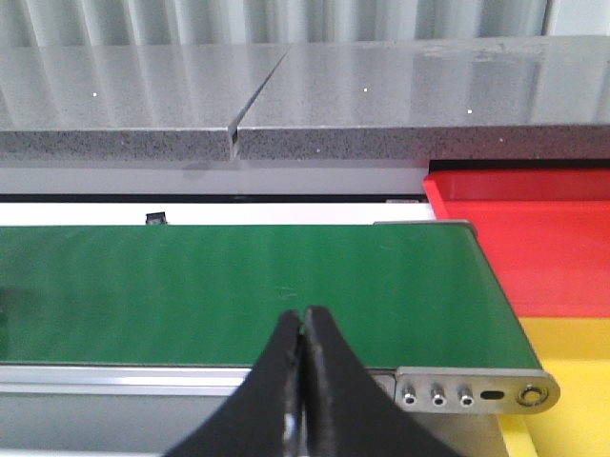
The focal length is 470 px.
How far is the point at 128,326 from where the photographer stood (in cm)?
27.9

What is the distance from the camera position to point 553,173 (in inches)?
20.38

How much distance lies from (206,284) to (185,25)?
3.027 ft

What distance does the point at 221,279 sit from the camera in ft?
1.039

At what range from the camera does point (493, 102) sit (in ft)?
1.846

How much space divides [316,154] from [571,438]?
346 mm

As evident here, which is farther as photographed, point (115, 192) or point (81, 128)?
point (115, 192)

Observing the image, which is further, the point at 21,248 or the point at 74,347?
the point at 21,248

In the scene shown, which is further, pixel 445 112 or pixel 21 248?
pixel 445 112

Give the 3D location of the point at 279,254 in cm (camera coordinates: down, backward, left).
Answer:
(2.7, -34.0, 1.6)

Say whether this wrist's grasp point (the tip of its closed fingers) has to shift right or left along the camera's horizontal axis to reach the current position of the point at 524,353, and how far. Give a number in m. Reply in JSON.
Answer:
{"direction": "right", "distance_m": 0.114}

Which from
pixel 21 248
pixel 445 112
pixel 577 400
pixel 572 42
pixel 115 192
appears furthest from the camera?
pixel 572 42

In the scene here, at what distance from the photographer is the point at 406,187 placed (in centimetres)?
55.2

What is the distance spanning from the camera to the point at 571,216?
505mm

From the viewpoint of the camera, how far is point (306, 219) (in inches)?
20.85

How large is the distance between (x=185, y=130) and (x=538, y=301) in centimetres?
38.3

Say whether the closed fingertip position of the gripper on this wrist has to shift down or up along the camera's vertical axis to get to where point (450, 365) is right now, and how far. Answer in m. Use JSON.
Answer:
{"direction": "down", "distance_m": 0.044}

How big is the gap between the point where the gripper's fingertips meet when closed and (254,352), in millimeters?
149

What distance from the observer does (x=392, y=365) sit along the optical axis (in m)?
0.244

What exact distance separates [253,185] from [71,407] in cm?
34.1

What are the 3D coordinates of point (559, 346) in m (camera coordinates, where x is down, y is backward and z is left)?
(0.089, -0.329, -0.179)

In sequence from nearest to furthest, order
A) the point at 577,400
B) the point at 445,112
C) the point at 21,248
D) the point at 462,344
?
the point at 462,344 < the point at 577,400 < the point at 21,248 < the point at 445,112

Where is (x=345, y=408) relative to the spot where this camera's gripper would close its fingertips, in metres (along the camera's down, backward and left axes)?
(-0.003, 0.045, -0.004)

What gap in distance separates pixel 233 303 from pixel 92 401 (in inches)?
3.67

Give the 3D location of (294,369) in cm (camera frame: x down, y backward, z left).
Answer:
(2.8, -8.5, 0.1)

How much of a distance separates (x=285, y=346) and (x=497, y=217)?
473mm

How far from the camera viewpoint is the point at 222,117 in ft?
1.802
